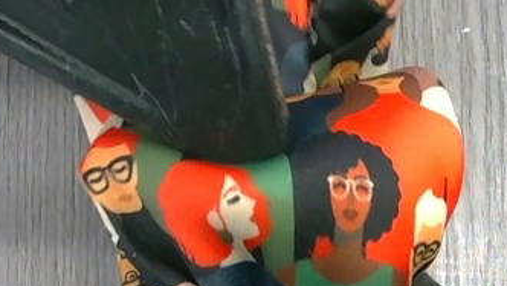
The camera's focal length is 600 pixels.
(1) does the fabric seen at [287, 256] fall within 3.8 cm of gripper tips
Solution: no
